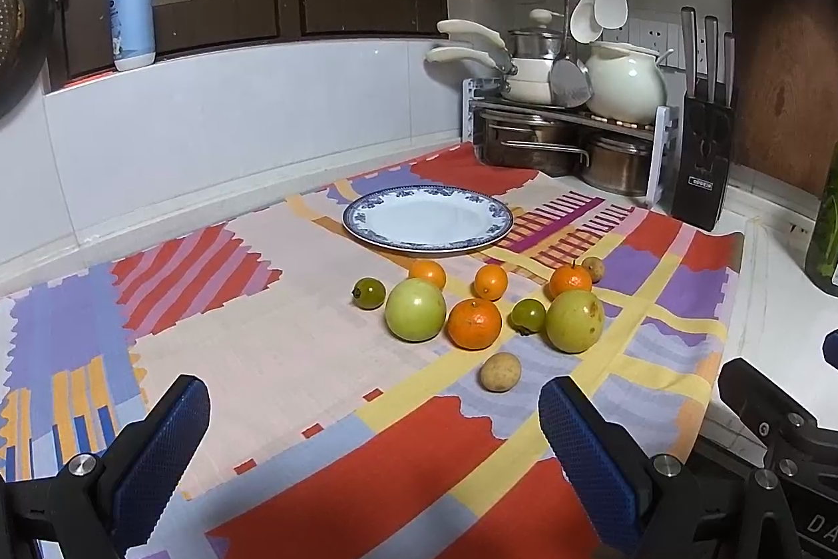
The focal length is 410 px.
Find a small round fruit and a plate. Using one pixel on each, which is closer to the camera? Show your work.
Small round fruit: at (413, 306), depth ≈ 31.0 cm
Plate: at (420, 218), depth ≈ 54.0 cm
Comparison: 31.0 < 54.0
Closer to the camera: small round fruit
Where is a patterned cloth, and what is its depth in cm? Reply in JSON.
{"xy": [365, 513], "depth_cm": 19.3}
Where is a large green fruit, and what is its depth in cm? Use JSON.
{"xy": [576, 312], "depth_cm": 27.7}
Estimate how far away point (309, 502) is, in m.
0.20
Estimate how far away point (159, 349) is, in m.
0.32
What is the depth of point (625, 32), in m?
0.60
